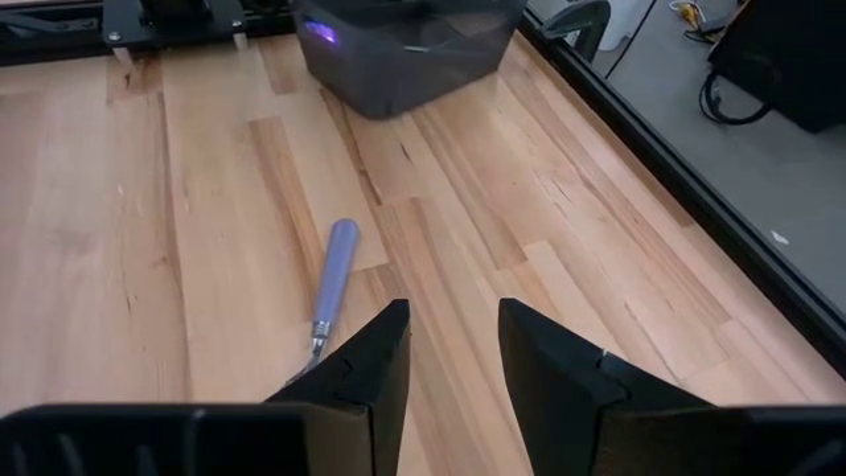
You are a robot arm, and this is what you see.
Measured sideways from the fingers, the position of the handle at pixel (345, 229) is 6.5 centimeters to the left.
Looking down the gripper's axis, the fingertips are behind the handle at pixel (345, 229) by 19.4 centimeters.
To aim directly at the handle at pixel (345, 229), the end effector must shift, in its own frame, down.
